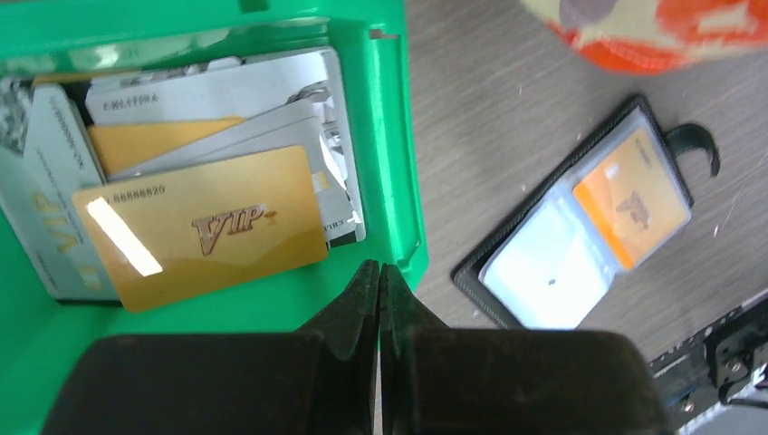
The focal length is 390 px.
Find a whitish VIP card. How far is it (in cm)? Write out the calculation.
Location: (49, 169)
Edge pixels: (38, 87), (64, 299)
Size in pixels = √((64 − 38)² + (299 − 87)²) = 214 px
Physical size ≈ 8.8 cm
Distance = focal length × physical size / size in pixels = 390 × 8.8 / 214 = 16.0 cm
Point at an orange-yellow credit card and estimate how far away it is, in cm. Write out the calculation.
Location: (198, 228)
Edge pixels: (98, 253), (316, 202)
Size in pixels = √((316 − 98)² + (253 − 202)²) = 224 px
Physical size ≈ 9.2 cm
Distance = focal length × physical size / size in pixels = 390 × 9.2 / 224 = 16.0 cm
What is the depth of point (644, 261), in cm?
28.5
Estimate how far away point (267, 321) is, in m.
0.16
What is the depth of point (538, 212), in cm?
22.8
